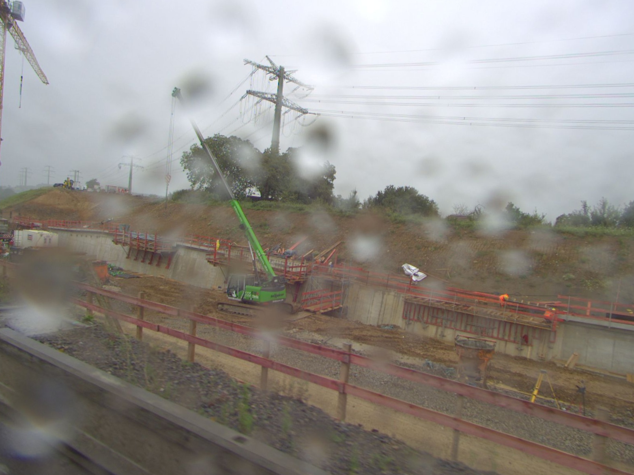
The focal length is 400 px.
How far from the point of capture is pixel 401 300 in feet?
102

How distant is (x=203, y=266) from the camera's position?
44.9 m

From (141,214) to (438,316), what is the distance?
185 ft

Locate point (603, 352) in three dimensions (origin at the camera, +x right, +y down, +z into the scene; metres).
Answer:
(17.09, 6.60, 23.41)

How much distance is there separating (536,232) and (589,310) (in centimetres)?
1006

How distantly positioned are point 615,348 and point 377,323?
15309mm

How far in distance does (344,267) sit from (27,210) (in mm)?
27367

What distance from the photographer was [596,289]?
27155 millimetres

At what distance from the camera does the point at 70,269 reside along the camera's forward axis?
40254 millimetres

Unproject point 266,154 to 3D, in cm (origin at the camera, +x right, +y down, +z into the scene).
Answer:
(-934, -1484, 7514)

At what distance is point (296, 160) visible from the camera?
79637 millimetres

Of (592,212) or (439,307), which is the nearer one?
(439,307)

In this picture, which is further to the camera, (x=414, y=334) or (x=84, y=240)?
(x=84, y=240)

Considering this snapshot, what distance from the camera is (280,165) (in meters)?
74.6

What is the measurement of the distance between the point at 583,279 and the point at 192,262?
3777 cm

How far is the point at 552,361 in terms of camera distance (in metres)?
21.0

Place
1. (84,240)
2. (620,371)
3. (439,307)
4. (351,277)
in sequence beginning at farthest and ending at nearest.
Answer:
(84,240)
(351,277)
(439,307)
(620,371)

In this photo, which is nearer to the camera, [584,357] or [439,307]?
[584,357]

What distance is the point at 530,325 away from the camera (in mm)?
24865

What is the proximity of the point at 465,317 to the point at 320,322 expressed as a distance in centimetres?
1032

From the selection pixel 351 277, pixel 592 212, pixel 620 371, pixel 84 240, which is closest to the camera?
pixel 620 371

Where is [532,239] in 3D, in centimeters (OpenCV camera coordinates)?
(1841, 13, 3383)

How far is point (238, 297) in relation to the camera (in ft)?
92.4
